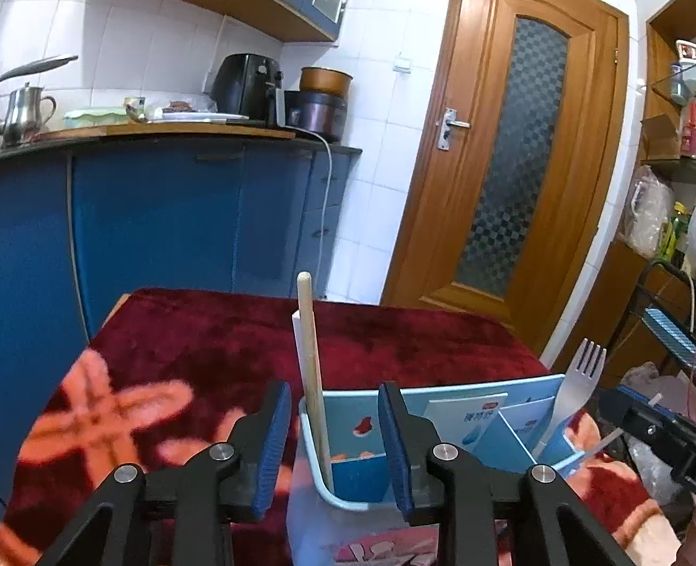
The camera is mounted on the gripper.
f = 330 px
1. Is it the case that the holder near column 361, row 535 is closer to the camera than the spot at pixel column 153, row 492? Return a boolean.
false
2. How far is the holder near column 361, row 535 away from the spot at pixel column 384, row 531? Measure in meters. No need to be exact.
0.01 meters
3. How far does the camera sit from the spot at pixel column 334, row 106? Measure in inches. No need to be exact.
48 inches
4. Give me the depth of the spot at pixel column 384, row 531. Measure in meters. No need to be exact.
0.10 meters
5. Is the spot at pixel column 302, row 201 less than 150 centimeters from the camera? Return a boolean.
true
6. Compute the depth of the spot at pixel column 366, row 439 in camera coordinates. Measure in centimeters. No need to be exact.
16 centimeters
